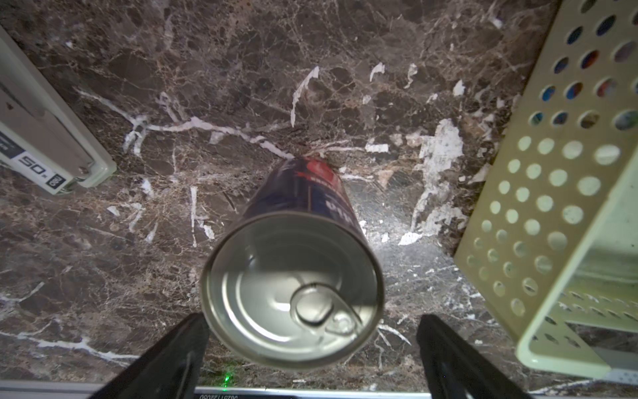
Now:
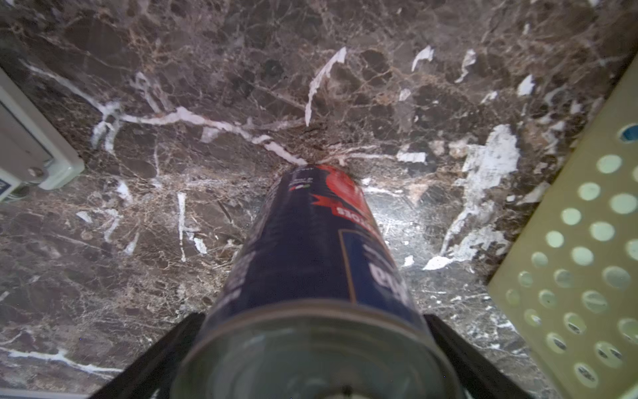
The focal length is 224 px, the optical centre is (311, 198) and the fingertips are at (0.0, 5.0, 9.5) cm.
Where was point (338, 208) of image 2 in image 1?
[311, 177]
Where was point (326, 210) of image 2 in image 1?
[302, 178]
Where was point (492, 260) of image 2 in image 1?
[455, 233]
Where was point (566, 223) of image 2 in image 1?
[501, 193]
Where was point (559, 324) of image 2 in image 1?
[500, 273]
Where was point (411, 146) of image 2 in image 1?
[376, 139]
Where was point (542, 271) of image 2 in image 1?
[488, 234]
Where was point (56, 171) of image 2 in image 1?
[96, 170]
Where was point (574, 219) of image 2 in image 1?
[506, 189]
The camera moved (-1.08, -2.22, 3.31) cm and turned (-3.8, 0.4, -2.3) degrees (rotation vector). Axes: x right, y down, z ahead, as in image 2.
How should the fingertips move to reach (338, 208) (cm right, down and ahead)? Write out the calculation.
Match in image 1: (311, 177)
Lens distortion: small
Without the rotation = (311, 177) rotated by (3.8, -0.4, 2.3) degrees = (311, 162)
Shift in y = 162 − 208 = -46 px
Pixels from centre = 162 − 198 = -36 px
Depth = (focal length × move down − pixels from centre × move ahead) / shift = (224 × (-2.22) − (-36) × 3.31) / (-46) = (-497.28 − (-119.16)) / (-46) = -378.12 / (-46) = 8.2 cm
Right of the camera = (x − centre x) × depth / focal length = (338 − 311) × 8.2 / 224 = 1.0 cm
Down from the camera = (y − centre y) × depth / focal length = (208 − 198) × 8.2 / 224 = 0.4 cm
Offset = (right, down, depth) − fingertips = (1.0, 0.4, 8.2) − (0.0, 5.0, 9.5) = (1.0, -4.6, -1.3) cm
Would the fingertips close on that exact spot? no
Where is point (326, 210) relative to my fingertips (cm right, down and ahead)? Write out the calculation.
Match in image 1: (302, 178)
Lens distortion: small
Without the rotation = (302, 178) rotated by (3.8, -0.4, 2.3) degrees = (301, 163)
Shift in y = 163 − 210 = -47 px
Pixels from centre = 163 − 198 = -35 px
Depth = (focal length × move down − pixels from centre × move ahead) / shift = (224 × (-2.22) − (-35) × 3.31) / (-47) = (-497.28 − (-115.85)) / (-47) = -381.43 / (-47) = 8.1 cm
Right of the camera = (x − centre x) × depth / focal length = (326 − 311) × 8.1 / 224 = 0.5 cm
Down from the camera = (y − centre y) × depth / focal length = (210 − 198) × 8.1 / 224 = 0.4 cm
Offset = (right, down, depth) − fingertips = (0.5, 0.4, 8.1) − (0.0, 5.0, 9.5) = (0.5, -4.6, -1.4) cm
Would the fingertips close on that exact spot? no
